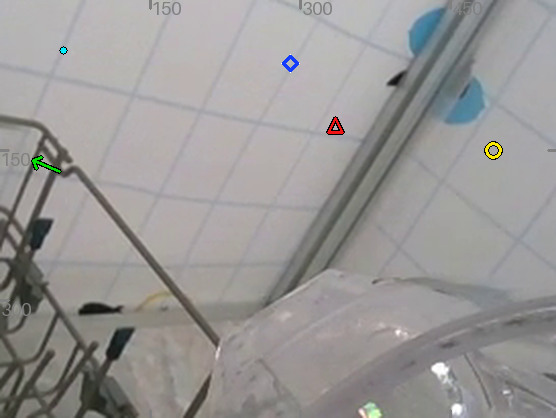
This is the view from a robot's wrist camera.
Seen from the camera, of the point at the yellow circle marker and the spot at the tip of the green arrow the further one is the point at the yellow circle marker.
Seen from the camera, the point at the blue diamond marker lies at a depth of 67.6 cm.
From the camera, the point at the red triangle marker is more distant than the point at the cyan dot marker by 24.0 cm.
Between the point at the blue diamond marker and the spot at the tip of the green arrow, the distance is 24.0 cm.
